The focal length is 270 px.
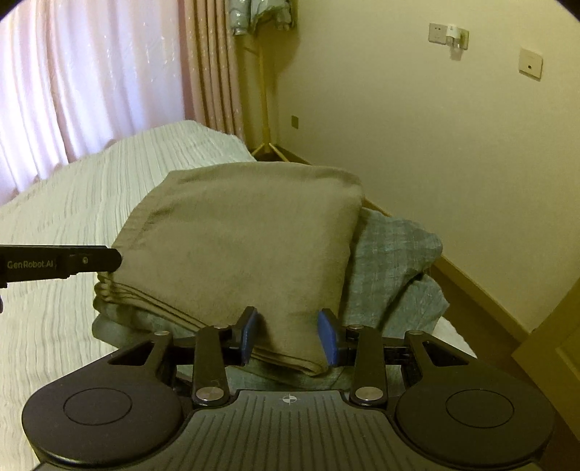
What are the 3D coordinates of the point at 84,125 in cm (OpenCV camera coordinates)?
(-124.1, -75.3, 112.5)

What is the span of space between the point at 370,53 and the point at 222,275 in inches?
55.99

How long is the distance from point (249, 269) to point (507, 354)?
4.164ft

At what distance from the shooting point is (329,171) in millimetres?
264

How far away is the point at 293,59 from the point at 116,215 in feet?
5.58

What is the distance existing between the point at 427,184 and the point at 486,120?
0.46 m

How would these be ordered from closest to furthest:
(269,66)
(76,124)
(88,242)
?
(88,242), (76,124), (269,66)

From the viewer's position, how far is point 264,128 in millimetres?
2160

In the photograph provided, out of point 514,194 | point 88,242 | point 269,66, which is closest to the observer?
point 88,242

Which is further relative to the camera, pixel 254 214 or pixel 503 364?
pixel 503 364

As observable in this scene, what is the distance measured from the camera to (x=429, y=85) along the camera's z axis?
90.4 centimetres

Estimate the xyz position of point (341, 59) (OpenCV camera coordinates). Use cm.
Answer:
(27.7, -109.5, 124.4)

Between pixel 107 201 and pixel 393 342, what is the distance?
74.4 centimetres

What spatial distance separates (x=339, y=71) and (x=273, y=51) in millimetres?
780

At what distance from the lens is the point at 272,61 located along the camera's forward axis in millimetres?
1777

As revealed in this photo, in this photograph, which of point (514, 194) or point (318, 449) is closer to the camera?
point (318, 449)

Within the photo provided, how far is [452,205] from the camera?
3.582 ft

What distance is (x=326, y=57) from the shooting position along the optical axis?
1.32m

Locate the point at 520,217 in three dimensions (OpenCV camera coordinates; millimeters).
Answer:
(902, -136, 786)

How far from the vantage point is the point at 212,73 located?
1.51 m

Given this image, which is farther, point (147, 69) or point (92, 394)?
point (147, 69)

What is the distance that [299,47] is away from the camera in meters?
1.46

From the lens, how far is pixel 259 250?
194 mm
